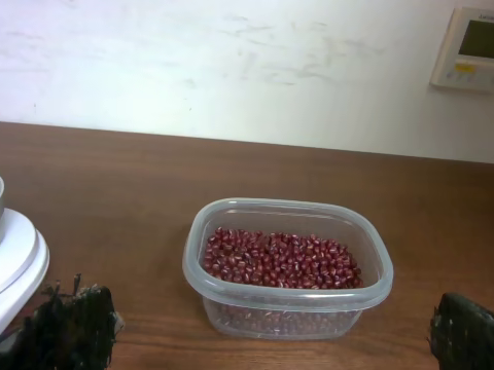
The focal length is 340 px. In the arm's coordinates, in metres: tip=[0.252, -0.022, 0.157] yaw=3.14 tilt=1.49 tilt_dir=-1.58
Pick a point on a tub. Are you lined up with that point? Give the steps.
Tub: pixel (286, 312)
Spot straight below the gripper: below the image
Error right in the image: about 0.019 m
Error up in the image: about 0.103 m
Image right, in the arm's axes = (cos(yaw), sin(yaw)) = (cos(3.14), sin(3.14)) = (-1.000, 0.002)
Image up, in the arm's axes = (-sin(yaw), cos(yaw)) = (-0.002, -1.000)
Move = error right * image right + error up * image up = 0.019 * (-1.000, 0.002) + 0.103 * (-0.002, -1.000) = (-0.019, -0.103) m
Goal = tip + move = (0.252, -0.022) + (-0.019, -0.103) = (0.233, -0.125) m
Distance to move = sqrt((-0.019)^2 + (-0.103)^2) = 0.105 m
Lined up (within 0.02 m)? 0.105 >= 0.02, so no
